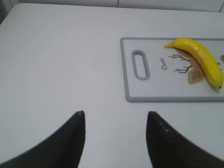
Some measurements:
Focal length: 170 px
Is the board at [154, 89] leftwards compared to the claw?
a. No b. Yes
a. No
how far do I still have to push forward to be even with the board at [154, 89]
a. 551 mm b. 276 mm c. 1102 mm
b. 276 mm
